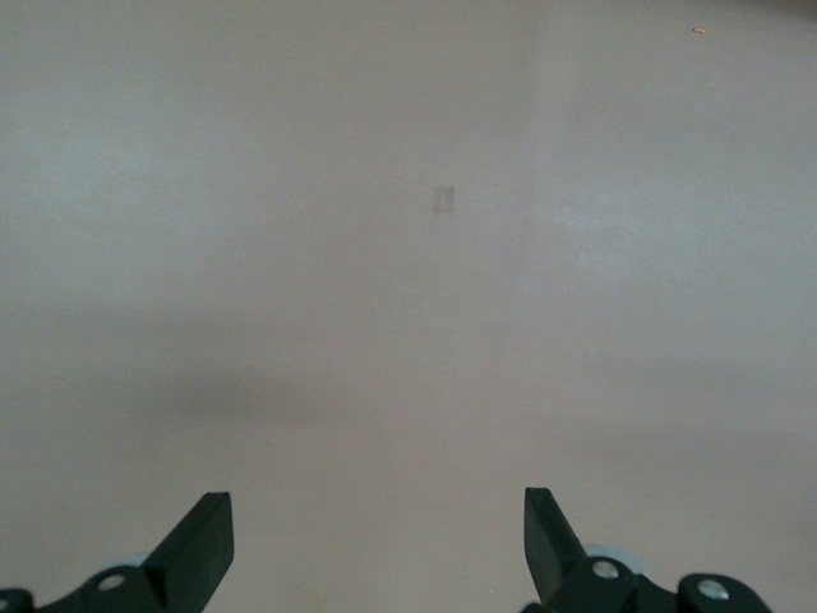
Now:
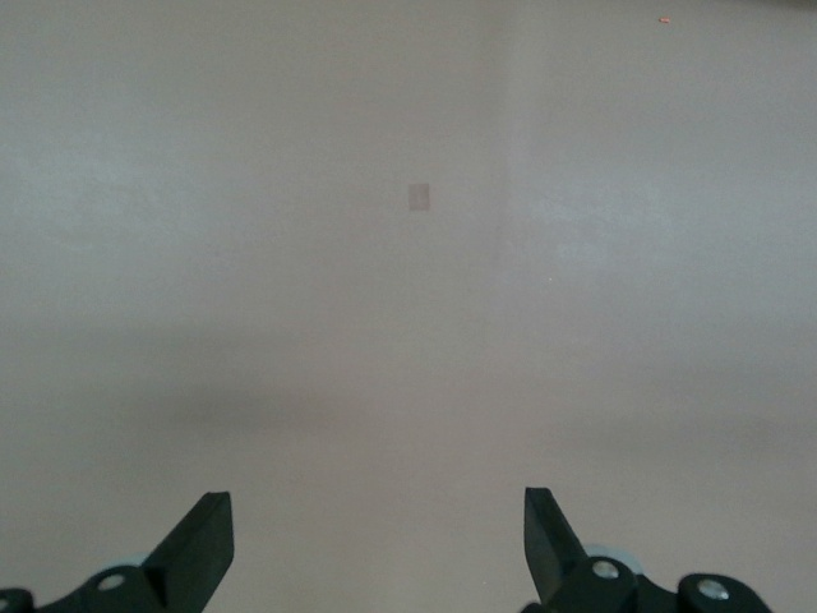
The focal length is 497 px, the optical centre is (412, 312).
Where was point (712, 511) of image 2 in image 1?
[724, 527]
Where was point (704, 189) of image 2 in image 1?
[730, 203]
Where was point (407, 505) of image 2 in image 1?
[418, 509]
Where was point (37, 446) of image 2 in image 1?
[46, 436]
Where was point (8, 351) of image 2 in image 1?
[20, 339]
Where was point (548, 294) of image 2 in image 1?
[568, 303]
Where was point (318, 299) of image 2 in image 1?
[336, 299]
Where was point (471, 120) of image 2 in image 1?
[499, 124]
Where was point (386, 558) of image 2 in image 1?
[393, 563]
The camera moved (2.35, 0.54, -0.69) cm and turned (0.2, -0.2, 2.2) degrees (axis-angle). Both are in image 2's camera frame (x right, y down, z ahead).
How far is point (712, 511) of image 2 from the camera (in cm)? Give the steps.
In image 1: (724, 527)
Lens distortion: small
Without the rotation = (724, 527) rotated by (-0.2, 0.2, -2.2) degrees = (735, 517)
Disparity in x = 735 − 712 = 23 px
Pixels from centre = 735 − 412 = 323 px
Depth = (focal length × move right − pixels from centre × move ahead) / disparity = (497 × 2.35 − 323 × (-0.69)) / 23 = (1167.95 − (-222.87)) / 23 = 1390.82 / 23 = 60.5 cm
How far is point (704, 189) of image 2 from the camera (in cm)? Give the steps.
In image 1: (730, 203)
Lens distortion: small
Without the rotation = (730, 203) rotated by (-0.2, 0.2, -2.2) degrees = (728, 192)
Disparity in x = 728 − 704 = 24 px
Pixels from centre = 728 − 412 = 316 px
Depth = (focal length × move right − pixels from centre × move ahead) / disparity = (497 × 2.35 − 316 × (-0.69)) / 24 = (1167.95 − (-218.04)) / 24 = 1385.99 / 24 = 57.7 cm
